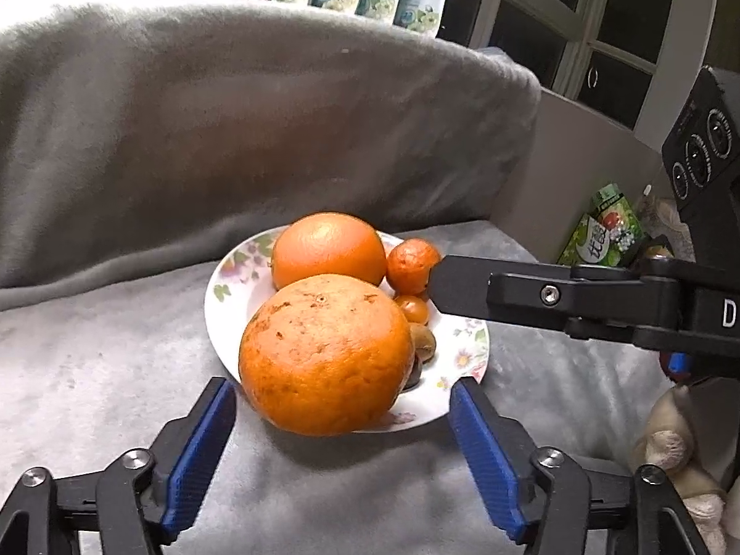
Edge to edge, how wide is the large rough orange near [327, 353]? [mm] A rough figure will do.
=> 64
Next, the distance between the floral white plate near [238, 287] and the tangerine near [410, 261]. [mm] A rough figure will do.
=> 111
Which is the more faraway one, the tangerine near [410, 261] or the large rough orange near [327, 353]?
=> tangerine
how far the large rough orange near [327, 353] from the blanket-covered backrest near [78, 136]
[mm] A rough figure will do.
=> 194
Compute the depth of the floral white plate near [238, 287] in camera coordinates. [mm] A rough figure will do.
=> 233
